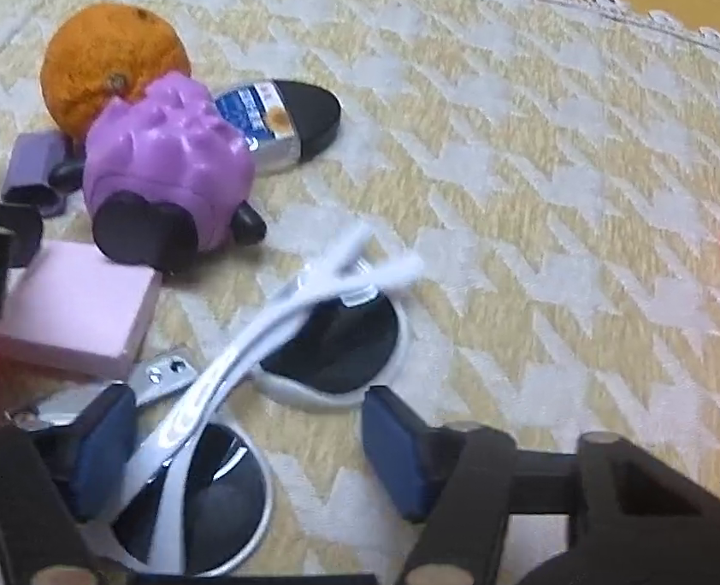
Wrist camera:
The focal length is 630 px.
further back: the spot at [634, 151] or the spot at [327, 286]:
the spot at [634, 151]
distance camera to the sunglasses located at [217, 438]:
165 millimeters
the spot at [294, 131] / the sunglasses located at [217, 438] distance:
108 millimeters
